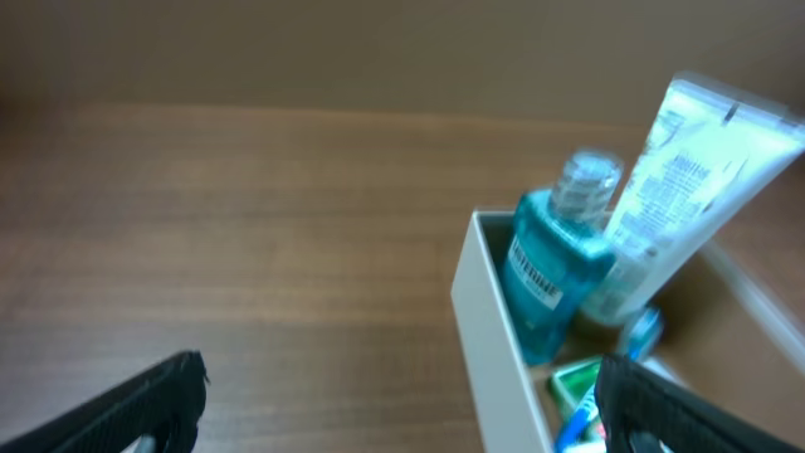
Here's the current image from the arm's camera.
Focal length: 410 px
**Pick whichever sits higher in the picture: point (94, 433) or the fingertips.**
the fingertips

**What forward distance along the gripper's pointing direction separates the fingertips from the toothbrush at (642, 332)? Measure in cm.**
17 cm

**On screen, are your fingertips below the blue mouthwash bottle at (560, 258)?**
yes

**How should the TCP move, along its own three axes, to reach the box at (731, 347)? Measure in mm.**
237 mm right, 133 mm down and 153 mm forward

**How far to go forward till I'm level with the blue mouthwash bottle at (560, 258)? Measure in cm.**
15 cm

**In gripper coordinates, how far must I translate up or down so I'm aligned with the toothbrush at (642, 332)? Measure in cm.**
13 cm down

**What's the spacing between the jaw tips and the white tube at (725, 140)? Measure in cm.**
25 cm

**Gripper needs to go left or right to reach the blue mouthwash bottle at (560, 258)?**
right

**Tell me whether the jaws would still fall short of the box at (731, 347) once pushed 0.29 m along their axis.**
no

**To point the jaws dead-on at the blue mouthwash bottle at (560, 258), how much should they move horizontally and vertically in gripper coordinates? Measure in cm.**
10 cm right and 6 cm down

